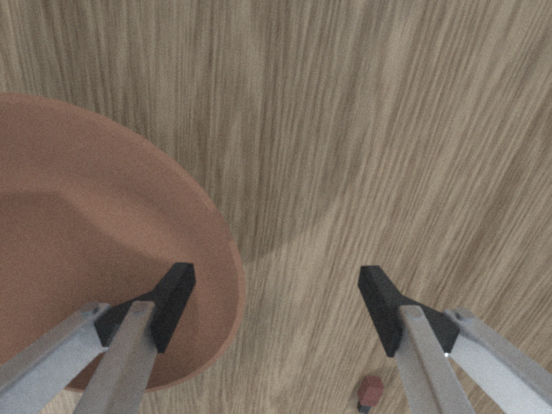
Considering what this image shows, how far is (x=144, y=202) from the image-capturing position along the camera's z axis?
14.0 cm

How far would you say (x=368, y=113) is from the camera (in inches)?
4.93

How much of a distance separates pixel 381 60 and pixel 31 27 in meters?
0.16

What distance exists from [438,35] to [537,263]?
0.15 meters

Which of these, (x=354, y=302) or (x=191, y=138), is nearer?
(x=191, y=138)

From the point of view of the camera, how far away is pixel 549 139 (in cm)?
12.9

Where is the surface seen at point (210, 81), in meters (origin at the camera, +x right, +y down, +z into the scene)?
(-0.032, -0.060, 0.120)

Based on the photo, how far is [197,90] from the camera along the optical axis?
0.12m

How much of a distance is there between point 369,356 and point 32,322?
0.729ft

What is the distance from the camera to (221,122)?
0.13 meters

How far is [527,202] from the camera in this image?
143mm

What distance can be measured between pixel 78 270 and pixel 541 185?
0.28m

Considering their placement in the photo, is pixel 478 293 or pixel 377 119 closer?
pixel 377 119

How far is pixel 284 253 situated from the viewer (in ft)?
0.51

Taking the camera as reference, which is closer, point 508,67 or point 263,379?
point 508,67

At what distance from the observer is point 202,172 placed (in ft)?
0.45

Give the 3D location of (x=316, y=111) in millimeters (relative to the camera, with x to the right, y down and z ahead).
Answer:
(20, -48, 125)
